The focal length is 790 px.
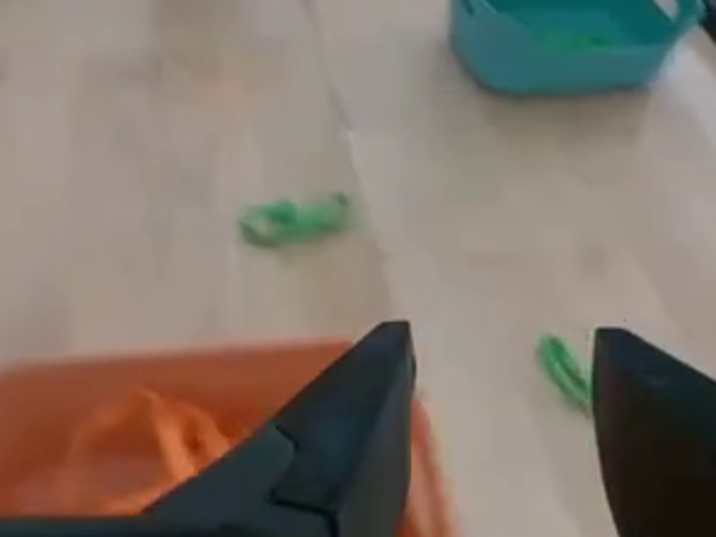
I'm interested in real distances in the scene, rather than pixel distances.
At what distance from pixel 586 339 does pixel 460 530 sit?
11.6 centimetres

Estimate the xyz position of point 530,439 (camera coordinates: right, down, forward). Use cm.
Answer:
(7.4, 7.3, 33.4)

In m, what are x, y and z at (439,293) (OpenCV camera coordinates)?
(0.040, 0.012, 0.379)

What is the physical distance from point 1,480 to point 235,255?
13.9 centimetres

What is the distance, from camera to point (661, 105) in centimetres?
49.8

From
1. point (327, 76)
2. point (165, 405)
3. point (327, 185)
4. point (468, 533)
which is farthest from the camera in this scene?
point (327, 76)

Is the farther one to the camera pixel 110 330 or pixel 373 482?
pixel 110 330

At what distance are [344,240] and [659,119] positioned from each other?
23.7cm

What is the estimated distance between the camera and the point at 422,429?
0.271m

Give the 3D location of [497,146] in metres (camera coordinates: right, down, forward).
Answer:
(0.082, -0.072, 0.451)

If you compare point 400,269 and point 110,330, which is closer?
point 110,330

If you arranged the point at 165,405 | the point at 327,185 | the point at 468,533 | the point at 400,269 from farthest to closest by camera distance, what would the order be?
the point at 327,185 > the point at 400,269 > the point at 468,533 > the point at 165,405

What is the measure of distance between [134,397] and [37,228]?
13.4 centimetres

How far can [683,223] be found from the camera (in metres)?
0.429

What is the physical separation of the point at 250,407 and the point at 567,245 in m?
0.197

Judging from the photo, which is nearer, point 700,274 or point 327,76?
point 700,274

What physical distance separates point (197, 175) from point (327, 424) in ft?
1.148

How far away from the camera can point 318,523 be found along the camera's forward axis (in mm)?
58

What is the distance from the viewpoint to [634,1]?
0.526 meters

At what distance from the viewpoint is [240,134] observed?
434mm

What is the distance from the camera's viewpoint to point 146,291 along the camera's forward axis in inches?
14.23

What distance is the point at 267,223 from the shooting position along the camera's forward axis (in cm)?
39.2

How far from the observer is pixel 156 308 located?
0.356 meters
